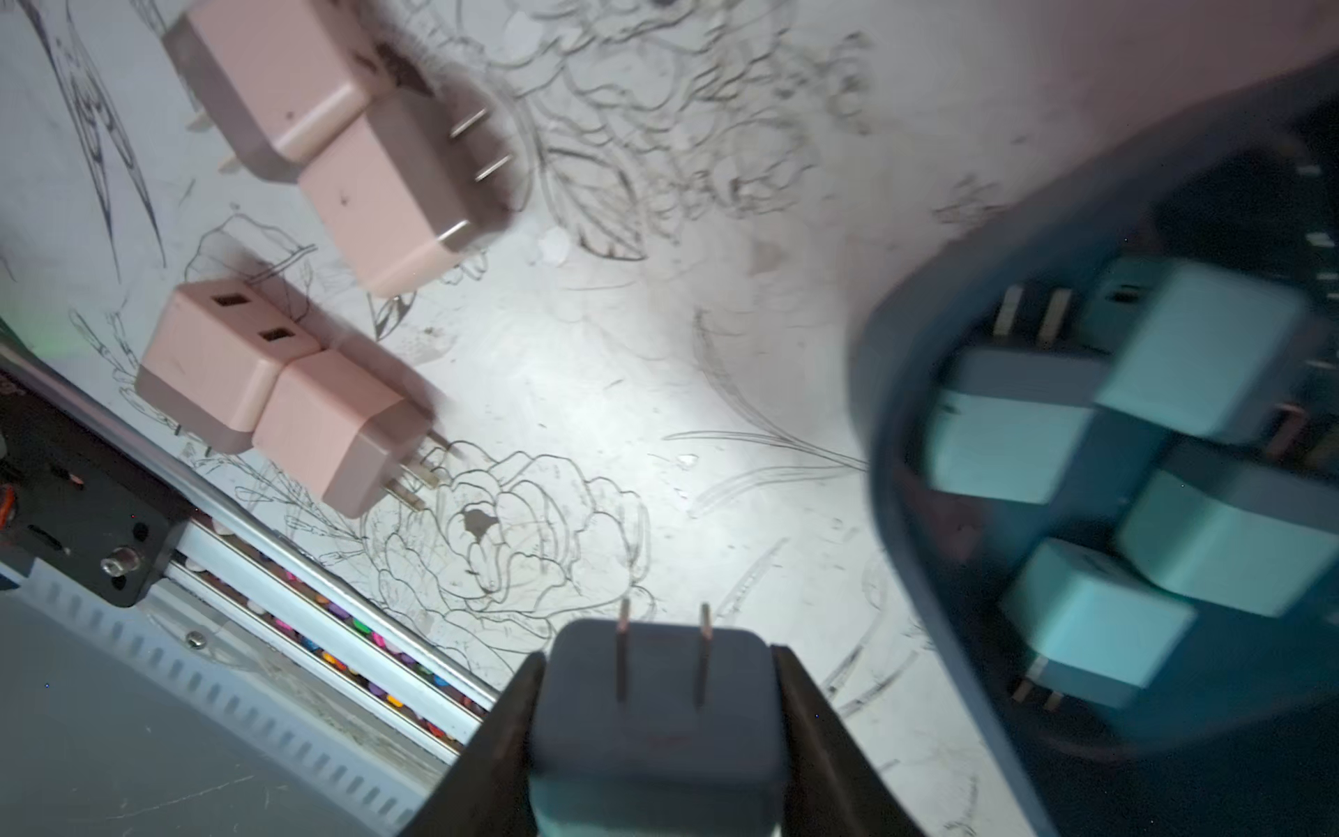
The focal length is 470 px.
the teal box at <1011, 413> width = 44 millimeters.
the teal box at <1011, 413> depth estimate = 138 millimeters.
